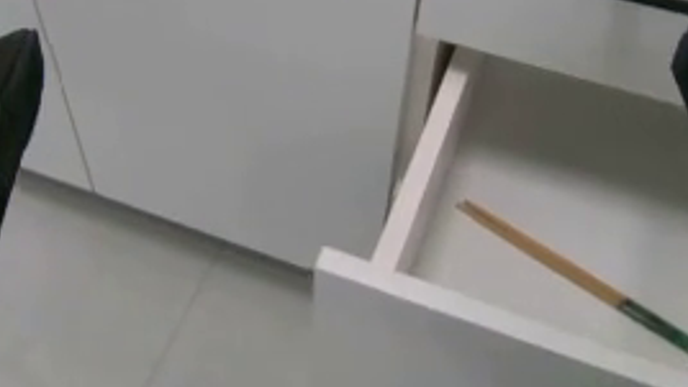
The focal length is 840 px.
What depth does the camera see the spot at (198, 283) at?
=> roughly 109.7 cm
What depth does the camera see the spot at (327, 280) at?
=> roughly 55.5 cm
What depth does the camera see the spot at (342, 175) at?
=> roughly 85.0 cm
